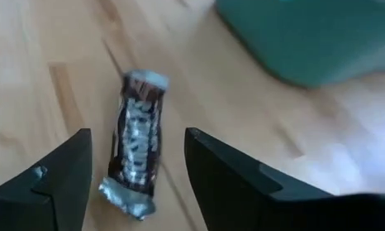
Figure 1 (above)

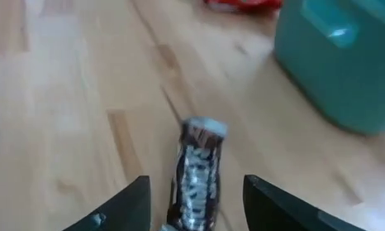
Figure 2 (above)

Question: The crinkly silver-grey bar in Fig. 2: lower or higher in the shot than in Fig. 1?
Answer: lower

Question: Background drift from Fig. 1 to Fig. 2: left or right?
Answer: right

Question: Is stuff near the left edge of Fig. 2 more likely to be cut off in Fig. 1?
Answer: yes

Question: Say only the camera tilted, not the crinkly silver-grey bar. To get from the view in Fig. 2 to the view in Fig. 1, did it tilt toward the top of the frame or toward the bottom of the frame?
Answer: toward the bottom of the frame

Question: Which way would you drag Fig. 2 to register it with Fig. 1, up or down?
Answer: up

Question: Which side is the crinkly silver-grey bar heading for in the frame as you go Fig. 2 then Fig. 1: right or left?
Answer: left

